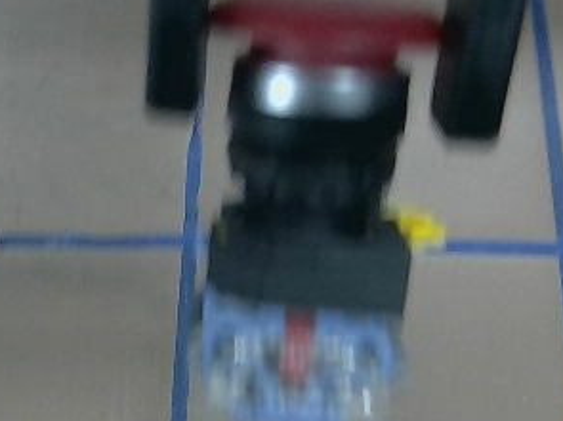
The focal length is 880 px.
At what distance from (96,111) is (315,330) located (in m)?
0.439

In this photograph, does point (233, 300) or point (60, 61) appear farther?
point (60, 61)

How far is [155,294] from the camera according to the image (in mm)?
567

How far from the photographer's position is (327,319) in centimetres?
21.7

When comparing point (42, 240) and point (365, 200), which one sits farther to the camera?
point (42, 240)

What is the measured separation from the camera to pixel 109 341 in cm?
55.3

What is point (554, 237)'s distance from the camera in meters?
0.583

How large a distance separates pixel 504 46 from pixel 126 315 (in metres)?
0.415

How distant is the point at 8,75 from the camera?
2.092 feet

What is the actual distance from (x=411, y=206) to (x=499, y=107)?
1.317 feet

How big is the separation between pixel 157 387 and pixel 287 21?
1.313ft

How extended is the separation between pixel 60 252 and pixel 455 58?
0.434 m

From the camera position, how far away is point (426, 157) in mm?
607

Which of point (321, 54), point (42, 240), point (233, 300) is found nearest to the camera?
point (321, 54)

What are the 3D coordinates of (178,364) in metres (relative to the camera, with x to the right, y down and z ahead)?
(-0.064, 0.097, 0.547)

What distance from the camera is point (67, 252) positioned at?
1.900 feet

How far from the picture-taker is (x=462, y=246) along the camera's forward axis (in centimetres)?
58.1

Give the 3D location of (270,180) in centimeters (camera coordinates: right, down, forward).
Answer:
(-0.3, -0.7, 19.8)

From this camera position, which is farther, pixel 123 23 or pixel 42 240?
pixel 123 23

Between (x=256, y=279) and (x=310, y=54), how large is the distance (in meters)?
0.059

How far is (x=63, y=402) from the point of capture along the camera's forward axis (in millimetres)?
537

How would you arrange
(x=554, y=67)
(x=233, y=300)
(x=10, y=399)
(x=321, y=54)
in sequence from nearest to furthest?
(x=321, y=54), (x=233, y=300), (x=10, y=399), (x=554, y=67)

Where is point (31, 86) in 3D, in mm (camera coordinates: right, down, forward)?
(-181, -90, 633)
